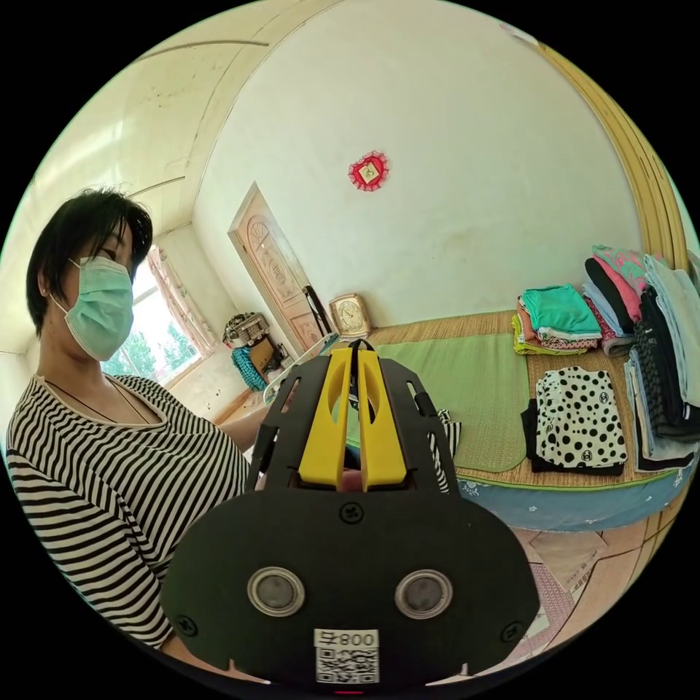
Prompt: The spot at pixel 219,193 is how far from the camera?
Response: Estimated at 158 cm.

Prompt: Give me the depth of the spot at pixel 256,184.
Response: 133 cm.

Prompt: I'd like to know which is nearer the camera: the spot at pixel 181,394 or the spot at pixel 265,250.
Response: The spot at pixel 265,250 is nearer the lens.

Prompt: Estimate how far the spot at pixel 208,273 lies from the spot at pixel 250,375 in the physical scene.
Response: Close to 179 cm.

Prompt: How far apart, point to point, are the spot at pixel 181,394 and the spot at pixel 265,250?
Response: Around 236 cm.

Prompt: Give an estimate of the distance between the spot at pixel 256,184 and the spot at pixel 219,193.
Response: That's roughly 78 cm.

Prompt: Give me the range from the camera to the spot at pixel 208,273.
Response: It's 260 cm away.

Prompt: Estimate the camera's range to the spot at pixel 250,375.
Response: 262 cm or so.

